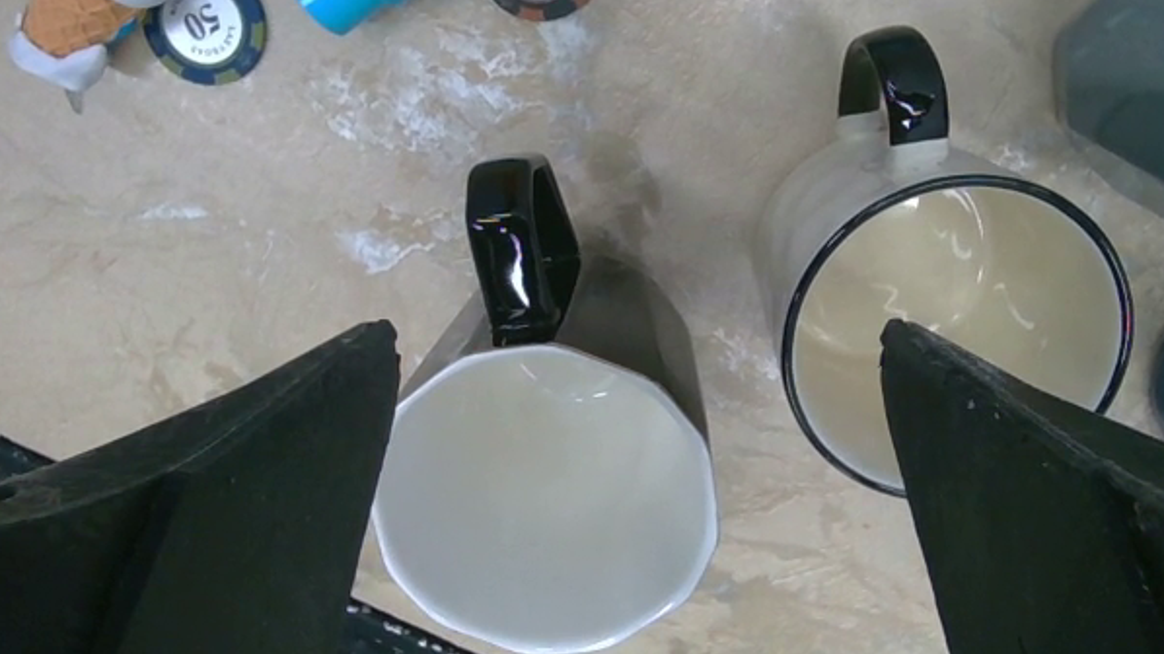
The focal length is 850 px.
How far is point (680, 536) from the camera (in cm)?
20.2
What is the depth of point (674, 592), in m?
0.203
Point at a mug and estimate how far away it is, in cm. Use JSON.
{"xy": [906, 234], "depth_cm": 29.3}
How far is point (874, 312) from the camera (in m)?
0.302
